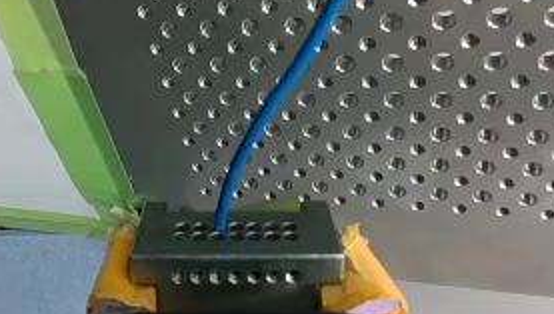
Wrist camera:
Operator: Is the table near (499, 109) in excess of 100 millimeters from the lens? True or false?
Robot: true
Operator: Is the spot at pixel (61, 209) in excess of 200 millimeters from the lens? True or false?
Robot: true
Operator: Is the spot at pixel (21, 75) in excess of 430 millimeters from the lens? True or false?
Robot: false
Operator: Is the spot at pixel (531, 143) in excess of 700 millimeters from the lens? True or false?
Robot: false
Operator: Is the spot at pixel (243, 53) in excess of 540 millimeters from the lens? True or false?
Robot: false
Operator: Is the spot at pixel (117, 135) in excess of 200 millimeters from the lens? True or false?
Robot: true
